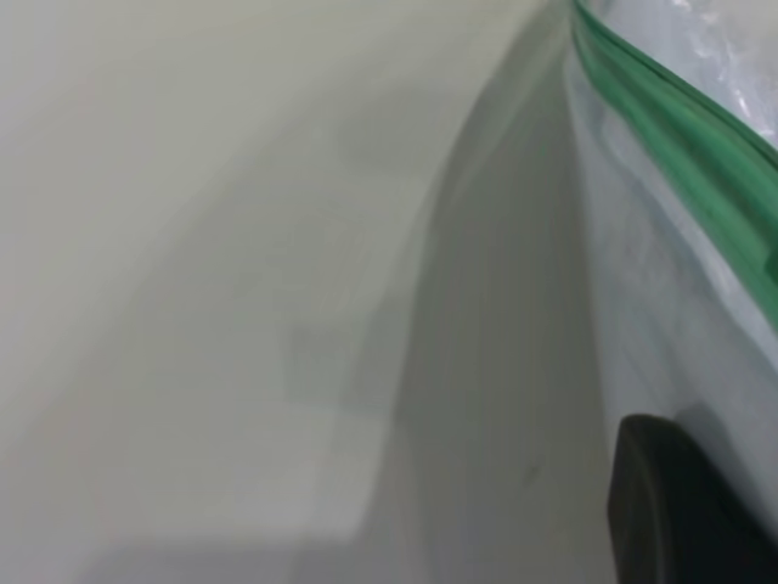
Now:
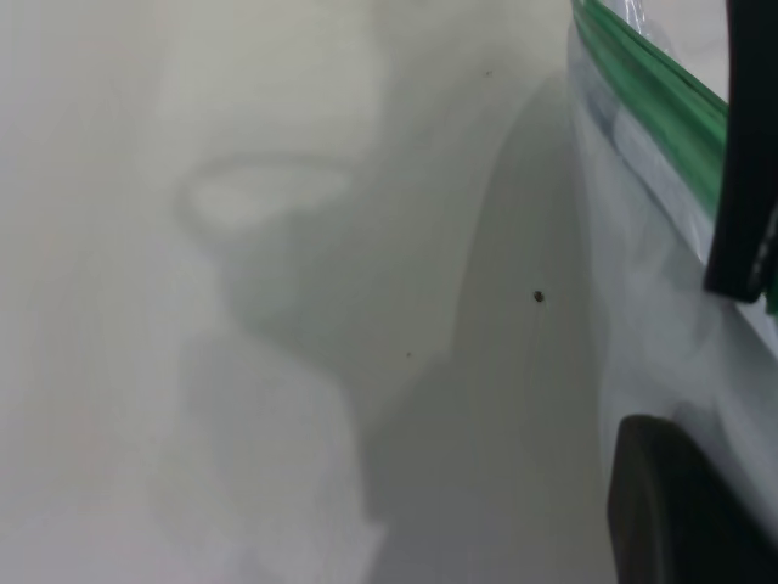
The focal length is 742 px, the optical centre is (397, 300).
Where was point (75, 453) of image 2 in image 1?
[344, 253]
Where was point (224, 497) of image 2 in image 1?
[458, 338]
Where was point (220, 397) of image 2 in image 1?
[475, 254]
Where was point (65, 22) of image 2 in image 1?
out of view
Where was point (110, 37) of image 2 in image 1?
out of view
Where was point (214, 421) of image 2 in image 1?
[464, 273]
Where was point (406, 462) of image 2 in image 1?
[625, 375]
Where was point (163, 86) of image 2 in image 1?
out of view
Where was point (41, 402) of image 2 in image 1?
[327, 200]
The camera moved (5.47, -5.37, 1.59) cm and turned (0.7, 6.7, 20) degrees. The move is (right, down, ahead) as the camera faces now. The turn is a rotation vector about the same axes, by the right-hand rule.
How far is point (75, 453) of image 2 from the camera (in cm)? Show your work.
In image 1: (344, 253)
Lens distortion: small
With the camera's turn undone = (344, 253) rotated by (-0.7, -6.7, -20) degrees = (246, 298)
Shift in x = 246 - 75 = 171 px
Pixels from centre = 246 - 397 = -151 px
Depth = (focal length · move right - pixels from centre · move ahead) / shift = (742 · 5.47 - (-151) · 1.59) / 171 = (4058.74 - (-240.09)) / 171 = 4298.83 / 171 = 25.1 cm
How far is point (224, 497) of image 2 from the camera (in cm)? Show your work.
In image 1: (458, 338)
Lens distortion: small
With the camera's turn undone = (458, 338) rotated by (-0.7, -6.7, -20) degrees = (384, 339)
Shift in x = 384 - 224 = 160 px
Pixels from centre = 384 - 397 = -13 px
Depth = (focal length · move right - pixels from centre · move ahead) / shift = (742 · 5.47 - (-13) · 1.59) / 160 = (4058.74 - (-20.67)) / 160 = 4079.41 / 160 = 25.5 cm
